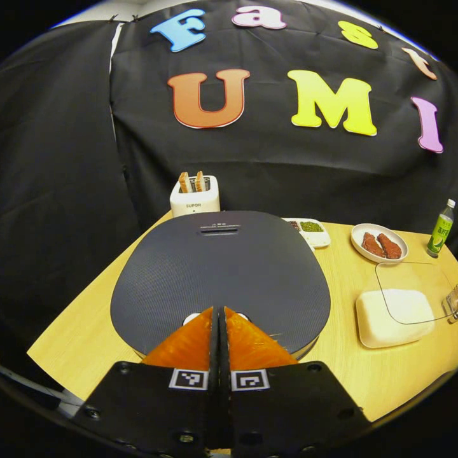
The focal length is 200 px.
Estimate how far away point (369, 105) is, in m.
0.47
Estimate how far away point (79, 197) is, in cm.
61.8
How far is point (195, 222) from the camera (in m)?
0.24
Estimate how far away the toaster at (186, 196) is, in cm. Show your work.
True span ≈ 11.5 cm
Endpoints: (170, 199), (218, 192)
Apparent span = √((218 − 170)² + (199 − 192)²) = 49 px
Distance = focal length × true span / apparent span = 200 × 11.5 / 49 = 46.9 cm
